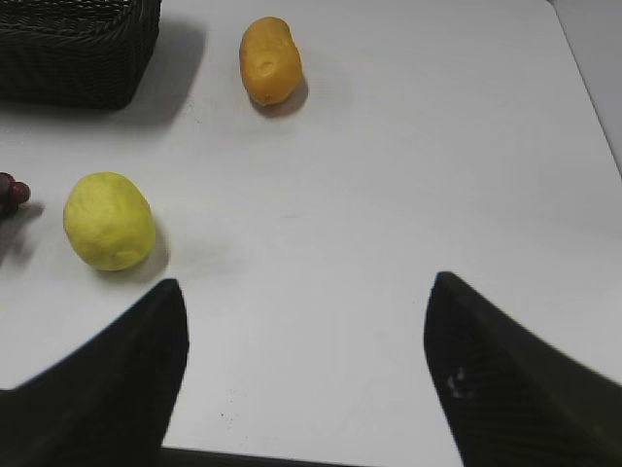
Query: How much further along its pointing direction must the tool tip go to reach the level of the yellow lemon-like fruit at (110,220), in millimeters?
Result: ~206 mm.
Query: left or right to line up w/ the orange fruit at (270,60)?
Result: Left.
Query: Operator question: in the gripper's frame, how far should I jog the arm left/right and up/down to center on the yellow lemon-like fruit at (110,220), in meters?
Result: Left by 0.134 m and down by 0.068 m.
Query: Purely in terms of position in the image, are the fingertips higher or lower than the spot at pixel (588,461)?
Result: Higher.
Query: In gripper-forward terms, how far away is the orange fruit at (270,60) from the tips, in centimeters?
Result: ~37.9 cm.
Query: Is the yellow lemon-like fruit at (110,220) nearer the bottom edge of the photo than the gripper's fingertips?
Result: No.
